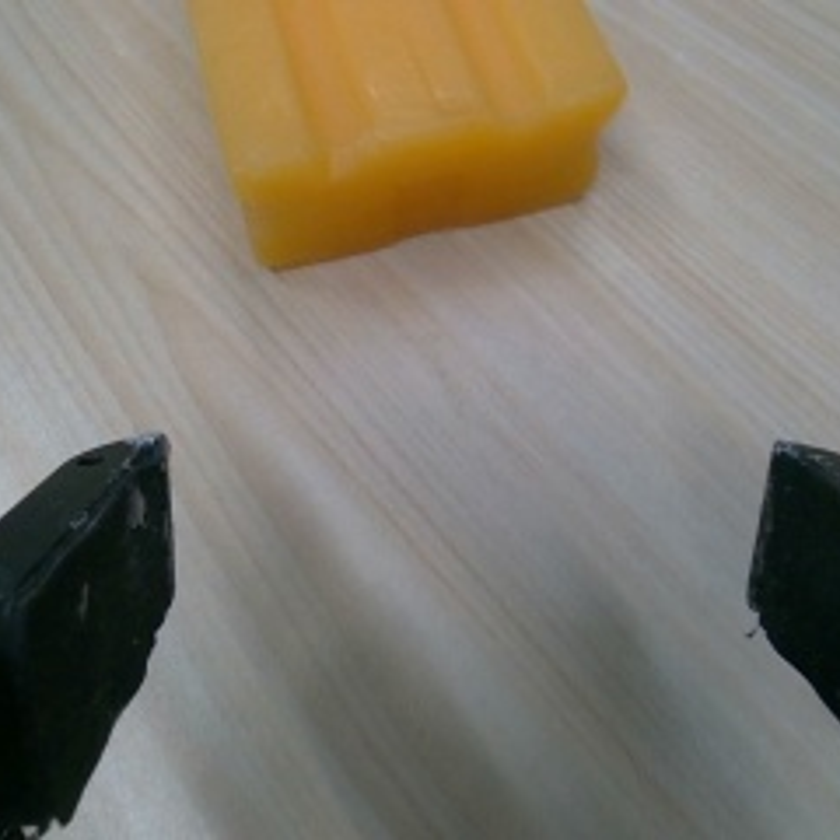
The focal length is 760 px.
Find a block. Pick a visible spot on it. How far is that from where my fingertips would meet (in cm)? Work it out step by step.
Where the fingertips would meet: at (447, 463), depth ~ 11.2 cm
Block: at (411, 113), depth ~ 13.3 cm
Ahead = object depth - fingertip depth = 13.3 - 11.2 = 2.1 cm
Right of the fingertips ~ -0.5 cm
Down from the fingertips ~ -6.0 cm
Total distance = sqrt(ahead**2 + right**2 + down**2) = sqrt(2.1**2 + (-0.5)**2 + (-6.0)**2) = 6.4 cm
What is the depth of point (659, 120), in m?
0.168
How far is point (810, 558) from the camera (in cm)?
8.3
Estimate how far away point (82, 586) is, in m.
0.071
